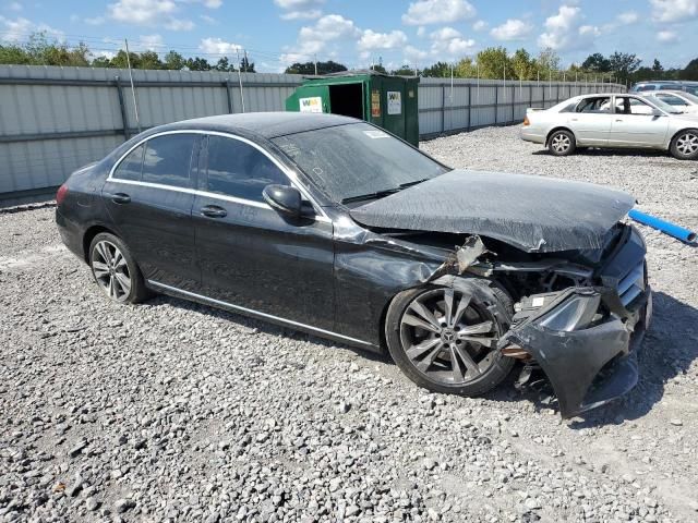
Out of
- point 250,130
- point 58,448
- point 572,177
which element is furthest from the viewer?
point 572,177

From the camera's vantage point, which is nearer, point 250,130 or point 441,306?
point 441,306

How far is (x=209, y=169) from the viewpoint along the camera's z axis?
4191 millimetres

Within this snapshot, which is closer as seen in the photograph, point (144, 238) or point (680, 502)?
point (680, 502)

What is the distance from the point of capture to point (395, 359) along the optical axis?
3.48 meters

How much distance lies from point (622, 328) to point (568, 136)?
12.9 metres

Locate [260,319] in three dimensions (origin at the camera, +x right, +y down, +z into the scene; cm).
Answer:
(-66, 43, 412)

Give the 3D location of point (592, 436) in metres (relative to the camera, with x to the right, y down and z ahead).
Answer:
(1.29, 0.93, 2.96)

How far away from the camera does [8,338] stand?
14.7 ft

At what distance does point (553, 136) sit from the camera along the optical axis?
48.8 ft

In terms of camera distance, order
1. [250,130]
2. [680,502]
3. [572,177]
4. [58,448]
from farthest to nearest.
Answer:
[572,177] → [250,130] → [58,448] → [680,502]

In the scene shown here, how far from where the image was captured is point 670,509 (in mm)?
2434

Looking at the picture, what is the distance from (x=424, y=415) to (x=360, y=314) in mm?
737

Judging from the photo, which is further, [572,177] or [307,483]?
[572,177]

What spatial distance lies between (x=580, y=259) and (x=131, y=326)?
3.47m

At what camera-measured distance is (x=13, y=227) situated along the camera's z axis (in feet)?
28.6

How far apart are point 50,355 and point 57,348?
120 millimetres

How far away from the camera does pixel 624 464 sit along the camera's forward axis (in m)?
2.73

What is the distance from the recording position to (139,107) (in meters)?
12.8

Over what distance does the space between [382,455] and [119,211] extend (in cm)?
311

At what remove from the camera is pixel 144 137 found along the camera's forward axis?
15.6 ft

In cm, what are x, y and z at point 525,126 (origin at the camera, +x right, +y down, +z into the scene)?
(481, -368, 1524)

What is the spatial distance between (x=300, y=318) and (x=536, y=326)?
1.60m
